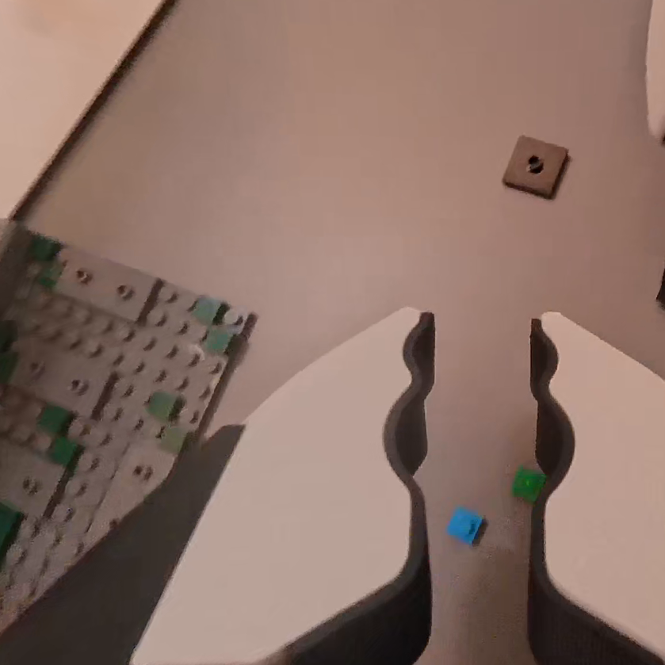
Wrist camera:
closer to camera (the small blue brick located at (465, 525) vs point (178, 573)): Point (178, 573)
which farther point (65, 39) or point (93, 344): Point (65, 39)
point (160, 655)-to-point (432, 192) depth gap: 137 mm
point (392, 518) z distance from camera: 78 mm
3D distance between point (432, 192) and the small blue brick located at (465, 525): 104 mm
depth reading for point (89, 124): 258 mm
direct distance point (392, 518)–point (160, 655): 28 mm
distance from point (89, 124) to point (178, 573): 217 mm
